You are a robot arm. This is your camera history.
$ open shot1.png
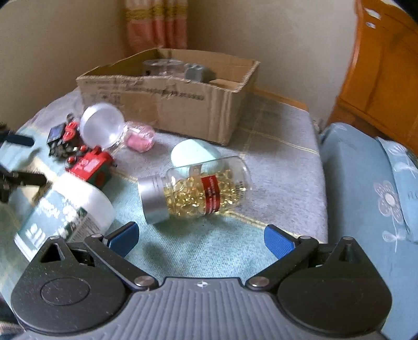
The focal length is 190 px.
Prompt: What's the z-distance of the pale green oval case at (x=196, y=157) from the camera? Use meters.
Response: It's roughly 0.200 m from the lens.

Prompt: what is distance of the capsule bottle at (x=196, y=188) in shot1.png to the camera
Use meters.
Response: Approximately 0.151 m.

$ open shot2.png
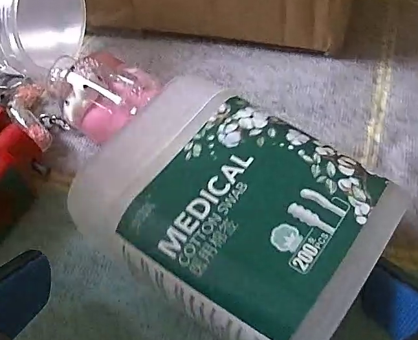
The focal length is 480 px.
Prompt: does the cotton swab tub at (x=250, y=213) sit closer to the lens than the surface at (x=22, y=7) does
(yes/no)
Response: Yes.

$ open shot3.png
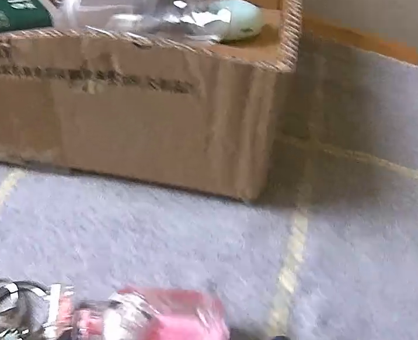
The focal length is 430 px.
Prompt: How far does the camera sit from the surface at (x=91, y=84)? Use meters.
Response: It's roughly 0.176 m from the lens.

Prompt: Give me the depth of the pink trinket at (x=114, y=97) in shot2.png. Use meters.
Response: Roughly 0.179 m from the viewpoint.

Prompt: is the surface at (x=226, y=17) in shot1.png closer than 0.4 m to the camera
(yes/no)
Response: No.

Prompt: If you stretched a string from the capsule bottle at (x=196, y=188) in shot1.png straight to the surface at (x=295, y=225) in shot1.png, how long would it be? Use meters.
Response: Roughly 0.106 m.

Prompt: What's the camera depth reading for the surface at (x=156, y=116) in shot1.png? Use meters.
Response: It's about 0.241 m away.

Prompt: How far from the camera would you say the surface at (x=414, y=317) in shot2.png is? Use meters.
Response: I'd estimate 0.098 m.

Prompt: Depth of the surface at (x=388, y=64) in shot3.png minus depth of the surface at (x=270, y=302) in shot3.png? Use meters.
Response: The surface at (x=388, y=64) in shot3.png is farther by 0.177 m.

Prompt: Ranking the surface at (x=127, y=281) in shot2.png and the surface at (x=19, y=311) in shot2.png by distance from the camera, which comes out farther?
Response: It would be the surface at (x=127, y=281) in shot2.png.

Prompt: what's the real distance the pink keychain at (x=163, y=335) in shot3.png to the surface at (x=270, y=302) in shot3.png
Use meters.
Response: Somewhere around 0.070 m.

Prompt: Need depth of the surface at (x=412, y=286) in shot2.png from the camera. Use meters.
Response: The depth is 0.103 m.

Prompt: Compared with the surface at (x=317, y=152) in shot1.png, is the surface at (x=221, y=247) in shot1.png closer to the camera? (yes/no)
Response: Yes.

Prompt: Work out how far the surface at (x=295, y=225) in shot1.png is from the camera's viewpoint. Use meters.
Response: Estimated at 0.173 m.

